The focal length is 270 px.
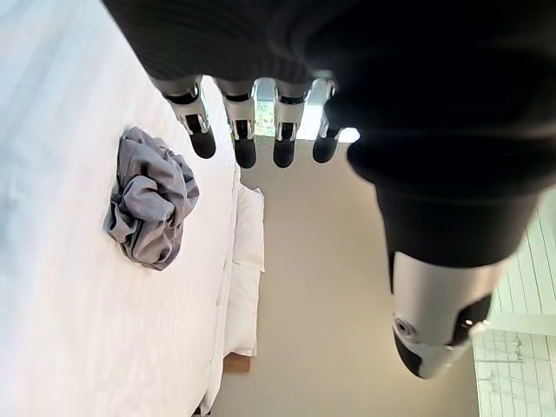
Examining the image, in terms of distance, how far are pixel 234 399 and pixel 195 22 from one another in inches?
72.22

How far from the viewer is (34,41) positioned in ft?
0.777

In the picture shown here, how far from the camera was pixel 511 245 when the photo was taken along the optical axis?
0.078 meters

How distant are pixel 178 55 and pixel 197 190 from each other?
17.29 inches

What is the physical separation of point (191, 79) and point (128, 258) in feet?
1.278

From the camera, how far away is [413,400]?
1.697 meters

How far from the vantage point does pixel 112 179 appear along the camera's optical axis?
14.33 inches

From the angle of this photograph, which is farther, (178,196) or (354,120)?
(178,196)

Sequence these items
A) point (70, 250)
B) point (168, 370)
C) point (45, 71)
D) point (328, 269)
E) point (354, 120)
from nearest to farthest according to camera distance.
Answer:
point (354, 120), point (45, 71), point (70, 250), point (168, 370), point (328, 269)

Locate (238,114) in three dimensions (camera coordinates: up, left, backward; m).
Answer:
(0.062, 0.026, -0.152)

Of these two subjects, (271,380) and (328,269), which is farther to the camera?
(328,269)

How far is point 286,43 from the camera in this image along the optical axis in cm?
6.7

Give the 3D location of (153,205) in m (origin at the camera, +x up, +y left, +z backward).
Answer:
(0.026, 0.182, -0.380)

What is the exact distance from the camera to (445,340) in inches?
4.31

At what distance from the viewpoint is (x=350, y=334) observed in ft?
5.848

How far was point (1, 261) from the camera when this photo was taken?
223 mm

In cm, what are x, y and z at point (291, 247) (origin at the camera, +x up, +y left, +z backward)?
(-16.6, -5.3, -195.2)

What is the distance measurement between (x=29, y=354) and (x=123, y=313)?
17.2cm

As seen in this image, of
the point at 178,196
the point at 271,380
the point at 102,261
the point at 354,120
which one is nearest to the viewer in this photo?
the point at 354,120

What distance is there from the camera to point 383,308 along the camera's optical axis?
188.1 cm

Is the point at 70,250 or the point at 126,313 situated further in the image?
the point at 126,313

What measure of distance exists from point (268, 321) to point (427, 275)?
175.4 cm

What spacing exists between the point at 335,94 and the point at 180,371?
89.5cm
